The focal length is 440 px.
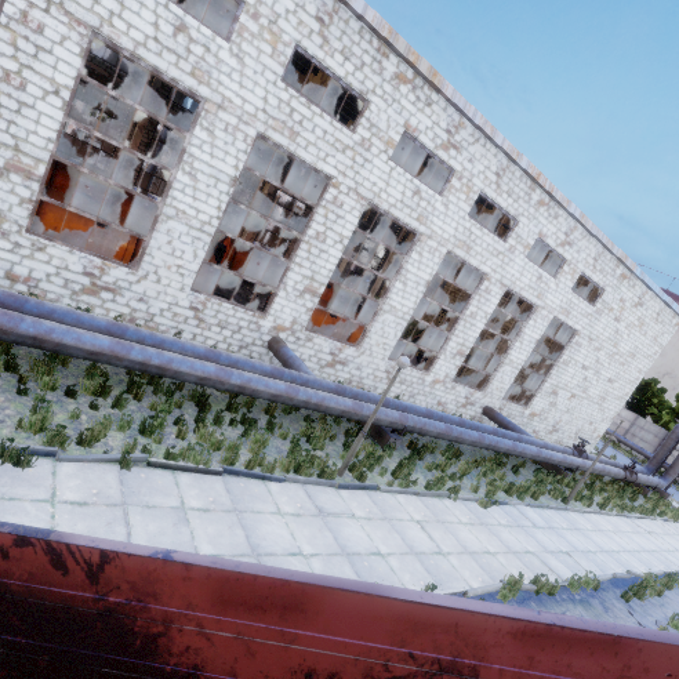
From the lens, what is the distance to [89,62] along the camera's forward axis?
2317 centimetres

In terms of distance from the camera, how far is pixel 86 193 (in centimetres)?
2258

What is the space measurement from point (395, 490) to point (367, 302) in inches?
1160

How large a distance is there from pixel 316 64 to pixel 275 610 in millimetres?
14207

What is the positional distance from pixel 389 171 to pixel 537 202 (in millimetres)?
7924

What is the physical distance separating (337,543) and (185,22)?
41.3ft

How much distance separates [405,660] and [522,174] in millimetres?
19654

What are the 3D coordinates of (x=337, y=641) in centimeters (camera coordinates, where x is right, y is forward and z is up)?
(-1, 197, -135)

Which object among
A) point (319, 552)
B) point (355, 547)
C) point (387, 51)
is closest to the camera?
point (319, 552)

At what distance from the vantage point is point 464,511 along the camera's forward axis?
1303 centimetres

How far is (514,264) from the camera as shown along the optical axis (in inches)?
806

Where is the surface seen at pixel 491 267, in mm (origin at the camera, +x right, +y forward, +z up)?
(6602, 19837, 3165)

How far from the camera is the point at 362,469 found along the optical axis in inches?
461

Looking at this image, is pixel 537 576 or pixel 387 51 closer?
pixel 537 576

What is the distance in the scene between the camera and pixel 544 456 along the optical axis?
19.9 m

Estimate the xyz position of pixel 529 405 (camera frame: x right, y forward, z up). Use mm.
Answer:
(10897, 26388, -3807)

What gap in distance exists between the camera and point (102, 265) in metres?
12.0

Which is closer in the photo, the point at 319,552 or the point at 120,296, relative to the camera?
the point at 319,552

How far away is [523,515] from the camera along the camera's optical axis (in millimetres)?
15102

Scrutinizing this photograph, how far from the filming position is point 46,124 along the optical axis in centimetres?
1015

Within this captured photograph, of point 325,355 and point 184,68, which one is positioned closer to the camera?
point 184,68

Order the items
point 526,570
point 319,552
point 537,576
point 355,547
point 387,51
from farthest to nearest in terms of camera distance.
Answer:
1. point 387,51
2. point 526,570
3. point 537,576
4. point 355,547
5. point 319,552

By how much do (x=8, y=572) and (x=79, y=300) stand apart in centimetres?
1188
